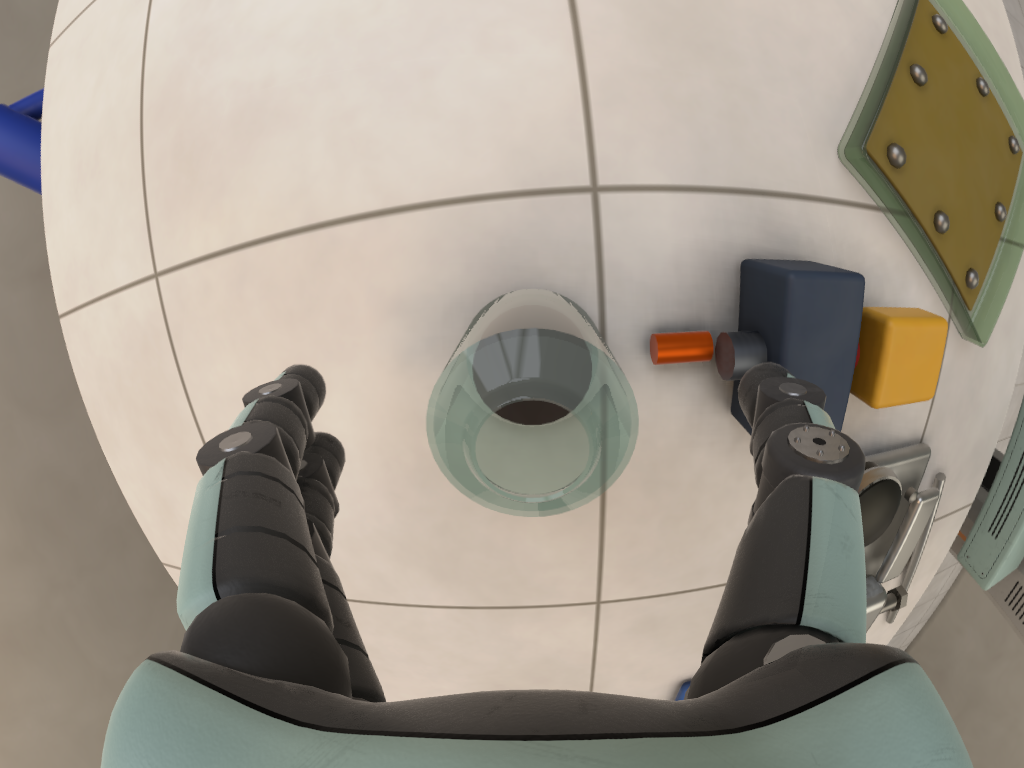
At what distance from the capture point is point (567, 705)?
30mm

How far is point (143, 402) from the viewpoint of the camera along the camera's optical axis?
9.54 inches

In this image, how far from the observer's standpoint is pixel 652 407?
22.4 cm

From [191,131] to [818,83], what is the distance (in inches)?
14.46

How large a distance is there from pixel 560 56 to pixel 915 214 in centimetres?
23.6

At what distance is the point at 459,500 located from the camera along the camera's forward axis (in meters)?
0.253

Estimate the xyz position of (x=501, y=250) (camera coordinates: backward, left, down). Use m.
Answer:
(-0.197, 0.005, -0.065)

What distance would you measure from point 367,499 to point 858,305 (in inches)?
11.81

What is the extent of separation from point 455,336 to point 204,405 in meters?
0.191

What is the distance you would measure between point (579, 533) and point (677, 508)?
0.066 metres

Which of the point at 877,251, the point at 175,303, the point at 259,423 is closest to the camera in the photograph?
the point at 259,423

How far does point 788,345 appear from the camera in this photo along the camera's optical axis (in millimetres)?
156

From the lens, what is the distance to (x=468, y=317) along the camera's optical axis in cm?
21.0

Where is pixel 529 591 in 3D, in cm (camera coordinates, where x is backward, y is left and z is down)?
(-28.3, -1.3, 15.2)

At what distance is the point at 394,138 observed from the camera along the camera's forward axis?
177mm

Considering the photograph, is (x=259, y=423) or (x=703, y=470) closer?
(x=259, y=423)

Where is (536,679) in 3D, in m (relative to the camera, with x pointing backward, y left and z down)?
(-0.335, -0.024, 0.284)

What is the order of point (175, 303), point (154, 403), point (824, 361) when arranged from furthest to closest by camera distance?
point (154, 403) → point (175, 303) → point (824, 361)

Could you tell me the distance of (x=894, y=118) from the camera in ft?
0.459

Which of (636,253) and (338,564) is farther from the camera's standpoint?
(338,564)

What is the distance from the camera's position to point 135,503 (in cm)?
28.8

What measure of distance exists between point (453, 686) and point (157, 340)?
40.9cm

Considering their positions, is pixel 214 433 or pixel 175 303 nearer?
pixel 175 303
